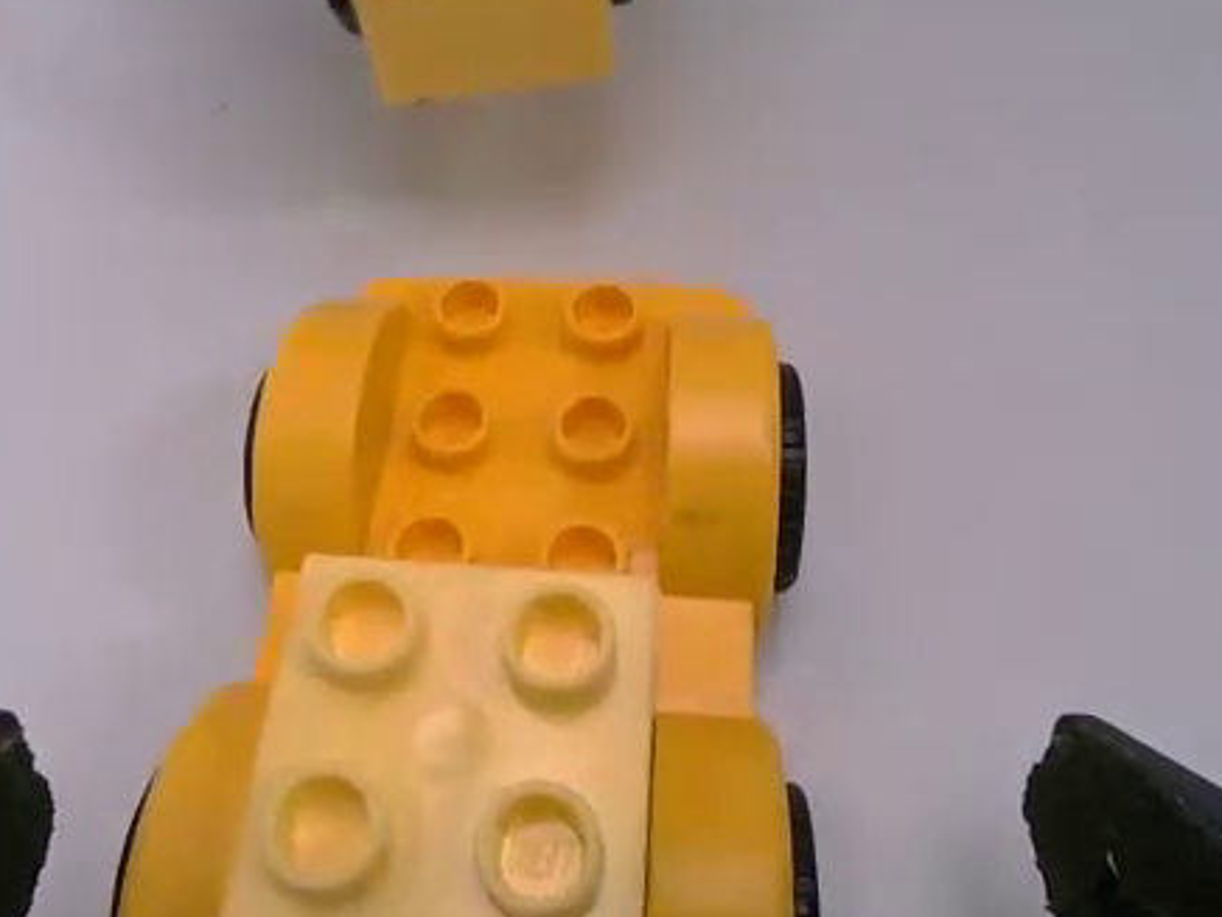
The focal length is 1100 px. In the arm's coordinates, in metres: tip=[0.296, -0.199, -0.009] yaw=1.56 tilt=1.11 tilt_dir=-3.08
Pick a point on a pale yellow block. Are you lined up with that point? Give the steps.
Pale yellow block: pixel (449, 792)
Going straight down, the gripper lands at: (531, 775)
Error right in the image ≈ -0.006 m
Error up in the image ≈ -0.003 m
Image right, in the arm's axes = (cos(yaw), sin(yaw)) = (cos(1.56), sin(1.56)) = (0.011, 1.000)
Image up, in the arm's axes = (-sin(yaw), cos(yaw)) = (-1.000, 0.011)
Move = error right × image right + error up × image up = -0.006 × (0.011, 1.000) + (-0.003) × (-1.000, 0.011) = (0.003, -0.006) m
Target = tip + move = (0.296, -0.199) + (0.003, -0.006) = (0.299, -0.205) m
Length of the move = √(0.003² + (-0.006)²) = 0.007 m
Lined up (within 0.02 m)? 0.007 < 0.02, so yes
